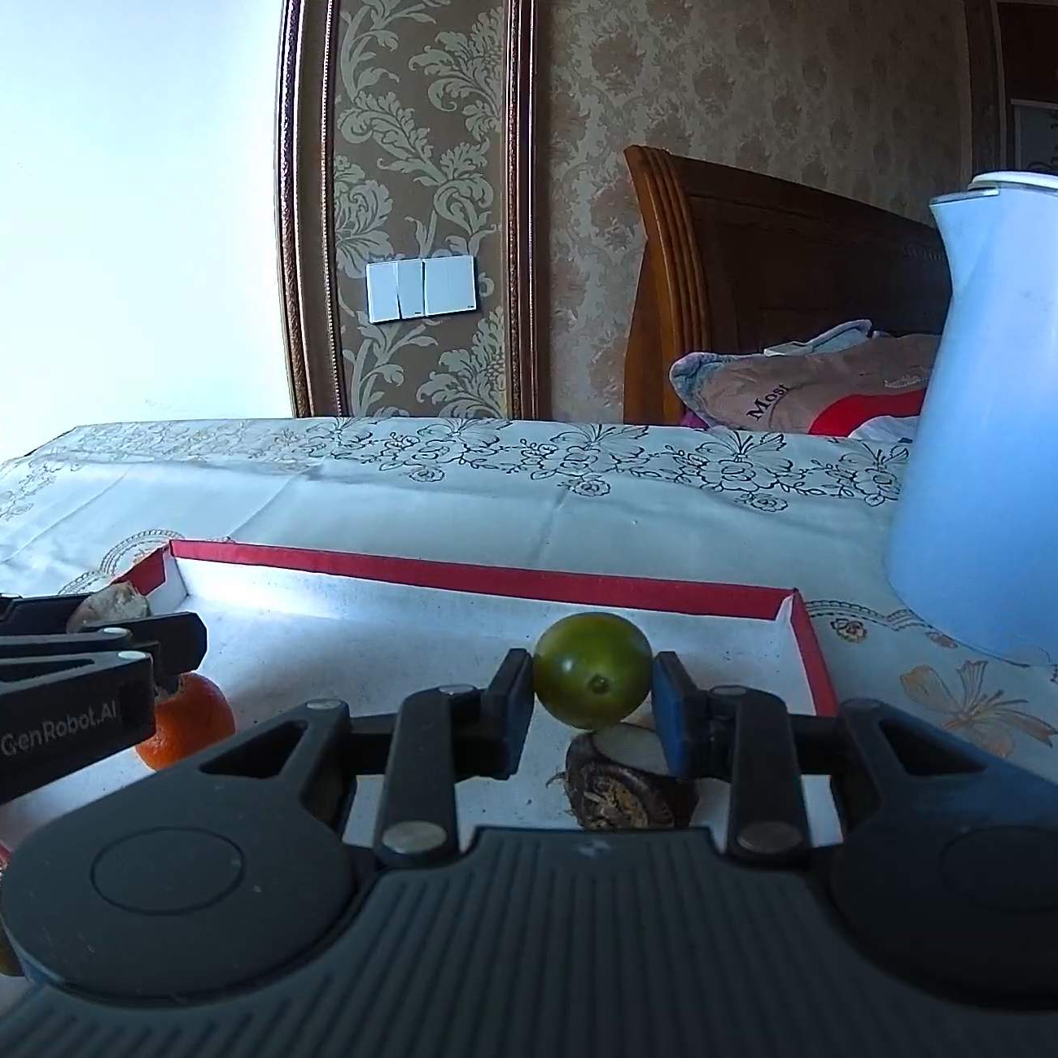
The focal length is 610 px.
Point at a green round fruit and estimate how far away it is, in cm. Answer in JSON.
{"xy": [594, 659], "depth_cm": 13.8}
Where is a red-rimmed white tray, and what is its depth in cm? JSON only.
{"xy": [364, 630], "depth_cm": 26.5}
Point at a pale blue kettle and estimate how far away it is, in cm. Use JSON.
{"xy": [1033, 479], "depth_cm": 22.6}
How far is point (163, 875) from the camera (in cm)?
4.1
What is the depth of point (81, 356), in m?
0.635
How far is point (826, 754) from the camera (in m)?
0.085
